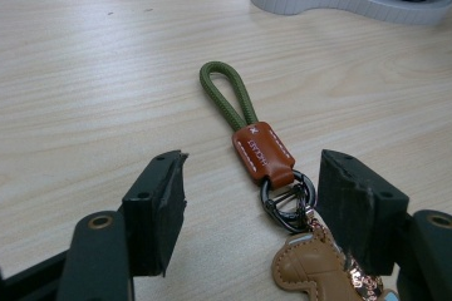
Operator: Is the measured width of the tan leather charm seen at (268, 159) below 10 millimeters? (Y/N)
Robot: N
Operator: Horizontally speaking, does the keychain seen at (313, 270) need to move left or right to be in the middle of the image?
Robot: Left
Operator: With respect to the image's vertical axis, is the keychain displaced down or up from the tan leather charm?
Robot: Down
